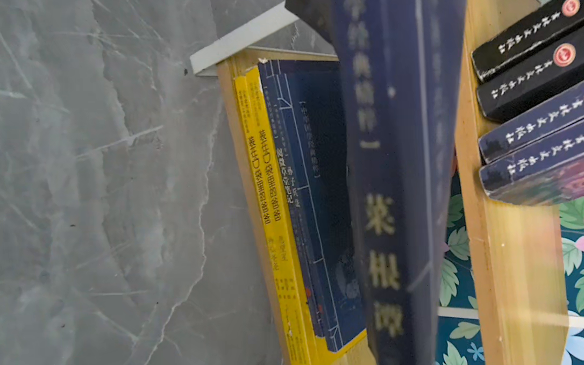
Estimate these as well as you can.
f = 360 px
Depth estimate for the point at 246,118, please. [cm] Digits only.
27.2

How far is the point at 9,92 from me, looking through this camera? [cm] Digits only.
23.8

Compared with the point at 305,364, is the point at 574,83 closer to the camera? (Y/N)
Y

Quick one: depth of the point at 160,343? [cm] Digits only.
27.2

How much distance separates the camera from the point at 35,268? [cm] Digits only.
23.8

